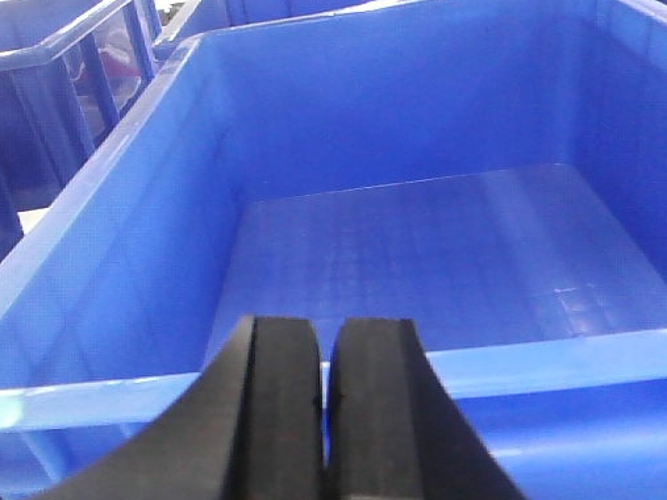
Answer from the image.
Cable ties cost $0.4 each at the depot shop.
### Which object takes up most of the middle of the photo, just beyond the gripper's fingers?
It is an empty blue plastic crate with an open top.

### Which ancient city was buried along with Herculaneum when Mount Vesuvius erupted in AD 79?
The city of Pompeii was buried in the eruption.

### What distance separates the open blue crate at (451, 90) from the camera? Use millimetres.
That's 536mm.

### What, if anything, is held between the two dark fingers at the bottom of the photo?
Nothing

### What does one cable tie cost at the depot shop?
$0.4

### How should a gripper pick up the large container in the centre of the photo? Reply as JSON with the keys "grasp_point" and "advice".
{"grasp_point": "rim", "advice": "Grip the rim firmly, lift slowly and keep it level so that it doesn't tip."}

